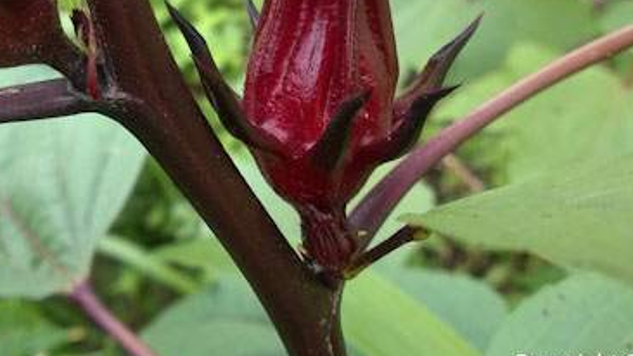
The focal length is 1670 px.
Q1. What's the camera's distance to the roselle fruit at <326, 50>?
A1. Close to 0.19 meters.

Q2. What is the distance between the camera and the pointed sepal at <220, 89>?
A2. The camera is 0.18 meters from the pointed sepal at <220, 89>.

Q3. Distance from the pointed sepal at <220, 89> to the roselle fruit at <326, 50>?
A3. Straight line: 0.02 meters.

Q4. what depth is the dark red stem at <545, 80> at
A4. 0.22 meters.

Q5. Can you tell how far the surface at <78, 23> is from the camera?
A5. About 0.19 meters.

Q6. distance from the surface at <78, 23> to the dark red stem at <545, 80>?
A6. They're about 0.07 meters apart.

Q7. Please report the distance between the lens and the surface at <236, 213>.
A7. 0.19 meters.

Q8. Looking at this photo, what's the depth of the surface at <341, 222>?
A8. 0.20 meters or so.

